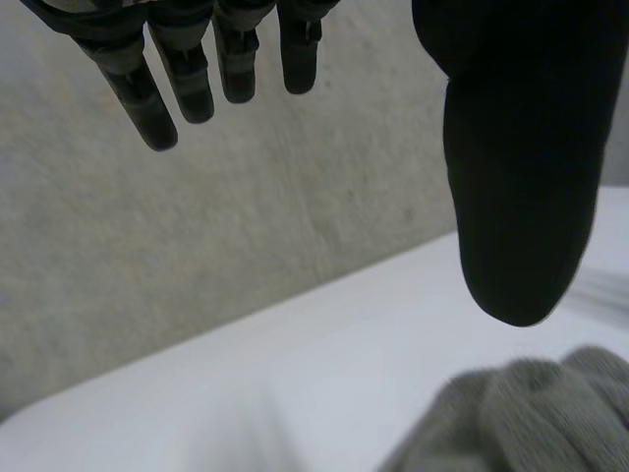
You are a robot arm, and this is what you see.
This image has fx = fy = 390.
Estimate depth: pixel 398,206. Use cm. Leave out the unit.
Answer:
77.9
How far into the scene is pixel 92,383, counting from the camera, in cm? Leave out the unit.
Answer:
62.0
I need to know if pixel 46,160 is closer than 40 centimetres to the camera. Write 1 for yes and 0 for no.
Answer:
0
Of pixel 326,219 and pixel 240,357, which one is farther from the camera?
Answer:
pixel 326,219
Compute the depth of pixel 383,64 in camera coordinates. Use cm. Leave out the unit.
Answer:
71.9
